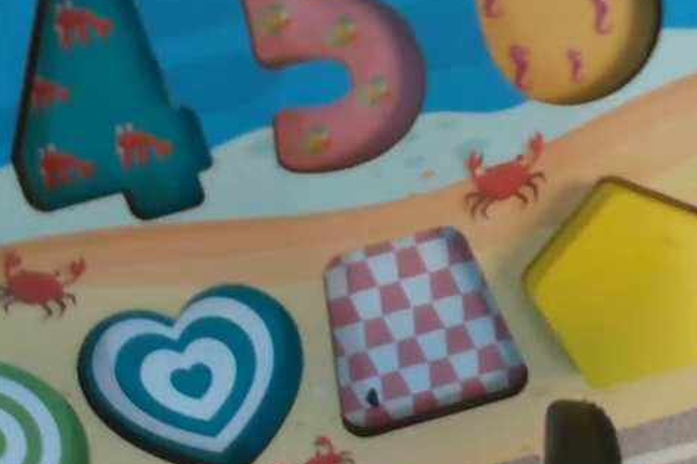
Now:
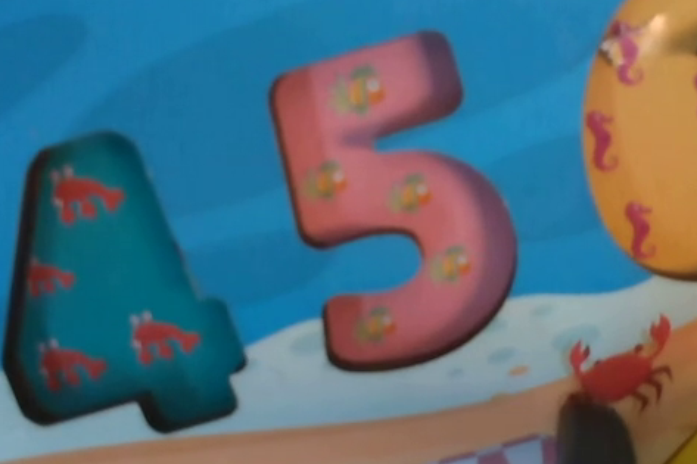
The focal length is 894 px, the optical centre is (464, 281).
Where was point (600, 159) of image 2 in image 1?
[489, 9]
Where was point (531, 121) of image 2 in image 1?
out of view
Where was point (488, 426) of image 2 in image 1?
[404, 221]
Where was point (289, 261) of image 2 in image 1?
[248, 80]
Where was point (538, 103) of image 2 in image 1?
out of view
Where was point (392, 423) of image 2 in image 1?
[328, 217]
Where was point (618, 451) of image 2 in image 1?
on the gripper
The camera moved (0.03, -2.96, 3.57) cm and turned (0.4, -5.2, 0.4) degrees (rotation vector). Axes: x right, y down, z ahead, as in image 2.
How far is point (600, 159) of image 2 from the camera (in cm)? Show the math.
Same point in image 1: (489, 9)
Lens distortion: small
Corrected for the turn = (489, 9) rotated by (-0.4, 5.2, -0.4) degrees = (569, 14)
Shift in y = 14 - 159 = -145 px
Pixels from centre = 14 - 281 = -267 px
Depth = (focal length * move down - pixels from centre * move ahead) / shift = (894 * (-2.96) - (-267) * 3.57) / (-145) = (-2646.24 - (-953.19)) / (-145) = -1693.05 / (-145) = 11.7 cm
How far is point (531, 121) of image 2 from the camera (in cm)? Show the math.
Same point in image 1: out of view, so can't triangulate
Depth by eye ≈ 11.3 cm
